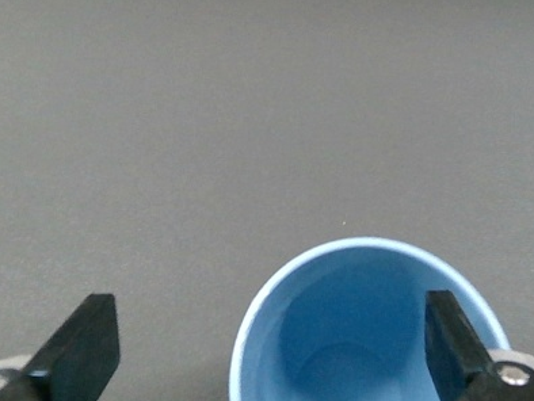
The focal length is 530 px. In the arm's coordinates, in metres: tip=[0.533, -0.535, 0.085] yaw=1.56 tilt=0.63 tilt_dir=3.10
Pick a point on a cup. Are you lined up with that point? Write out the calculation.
Cup: pixel (327, 365)
Going straight down, the gripper lands at: (274, 333)
Error right in the picture ≈ 0.021 m
Error up in the picture ≈ -0.003 m
Picture right, in the arm's axes = (cos(yaw), sin(yaw)) = (cos(1.56), sin(1.56)) = (0.011, 1.000)
Picture up, in the arm's axes = (-sin(yaw), cos(yaw)) = (-1.000, 0.011)
Move = error right × picture right + error up × picture up = 0.021 × (0.011, 1.000) + (-0.003) × (-1.000, 0.011) = (0.003, 0.021) m
Goal = tip + move = (0.533, -0.535) + (0.003, 0.021) = (0.536, -0.514) m
Length of the move = √(0.003² + 0.021²) = 0.021 m
Lined up (within 0.02 m)? 0.021 ≥ 0.02, so no
